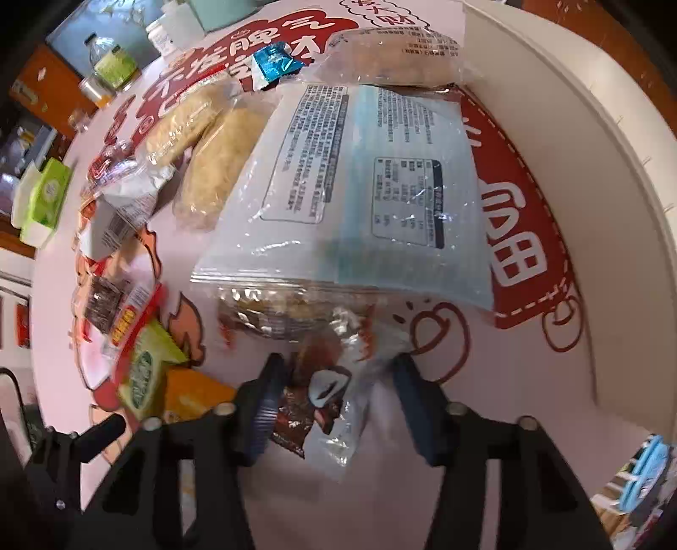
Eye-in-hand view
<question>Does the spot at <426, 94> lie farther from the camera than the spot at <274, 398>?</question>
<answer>yes</answer>
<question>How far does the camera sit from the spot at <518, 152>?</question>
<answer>around 13.1 centimetres</answer>
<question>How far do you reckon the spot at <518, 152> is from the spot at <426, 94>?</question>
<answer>around 7.7 centimetres</answer>
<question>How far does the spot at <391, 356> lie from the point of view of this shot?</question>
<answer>around 12.1 centimetres</answer>
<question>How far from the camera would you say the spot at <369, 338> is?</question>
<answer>around 11.8 centimetres</answer>
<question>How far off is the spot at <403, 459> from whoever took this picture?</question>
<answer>around 11.6 centimetres</answer>
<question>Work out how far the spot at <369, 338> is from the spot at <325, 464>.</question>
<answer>around 7.3 centimetres</answer>
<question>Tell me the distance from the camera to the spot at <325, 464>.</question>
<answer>around 11.5 centimetres</answer>
